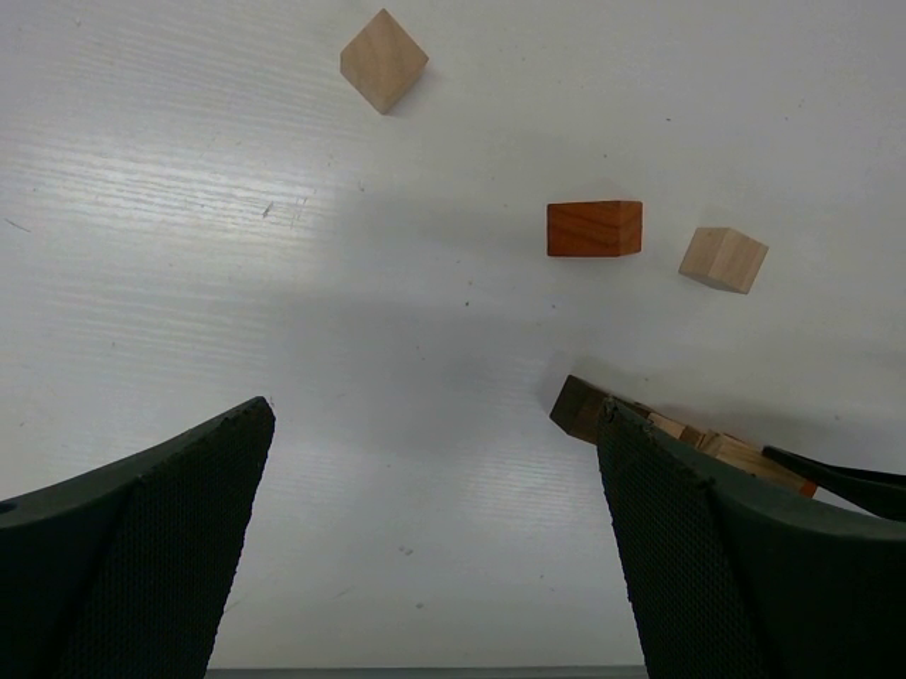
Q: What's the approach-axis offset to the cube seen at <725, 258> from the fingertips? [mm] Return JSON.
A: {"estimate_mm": 153}
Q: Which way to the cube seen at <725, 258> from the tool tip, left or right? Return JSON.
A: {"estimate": "right"}
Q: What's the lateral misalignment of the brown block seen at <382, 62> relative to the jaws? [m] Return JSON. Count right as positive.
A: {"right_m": -0.028}
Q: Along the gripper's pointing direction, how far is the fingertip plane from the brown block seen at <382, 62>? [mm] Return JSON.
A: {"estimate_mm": 180}
